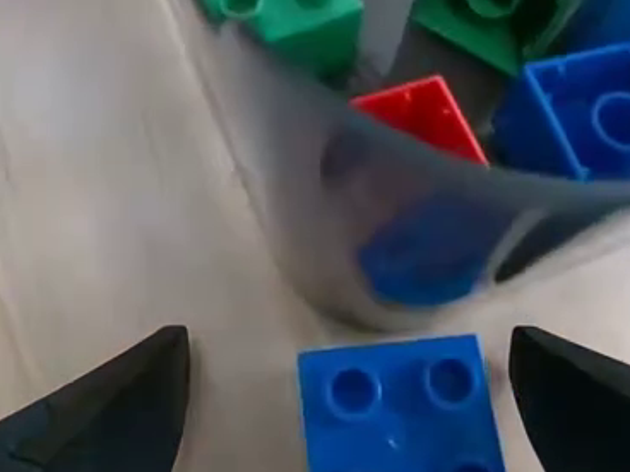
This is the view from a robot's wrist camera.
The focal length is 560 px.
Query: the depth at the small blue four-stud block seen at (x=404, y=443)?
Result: About 0.087 meters.
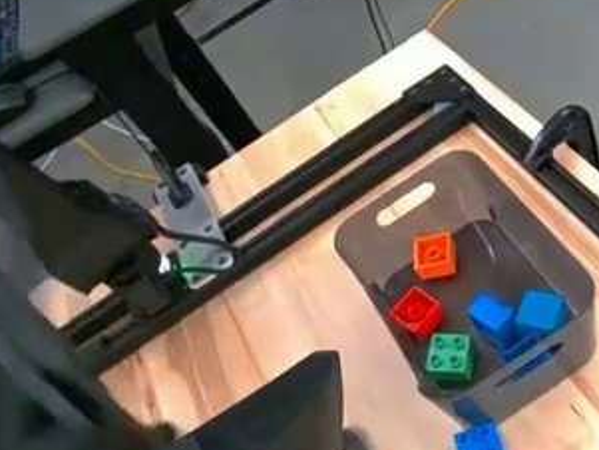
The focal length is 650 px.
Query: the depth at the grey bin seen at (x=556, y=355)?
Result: About 0.424 meters.
